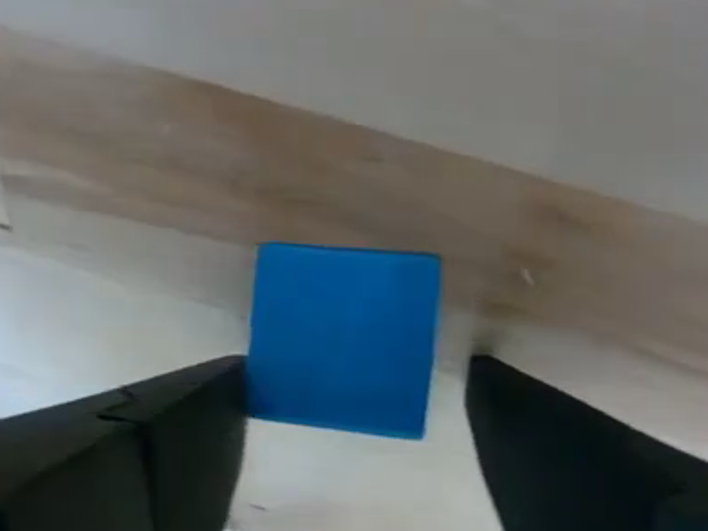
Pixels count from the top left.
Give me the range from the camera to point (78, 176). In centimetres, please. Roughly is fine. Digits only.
9

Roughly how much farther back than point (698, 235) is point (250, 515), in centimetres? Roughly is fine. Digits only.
7

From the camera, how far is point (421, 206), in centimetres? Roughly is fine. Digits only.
9

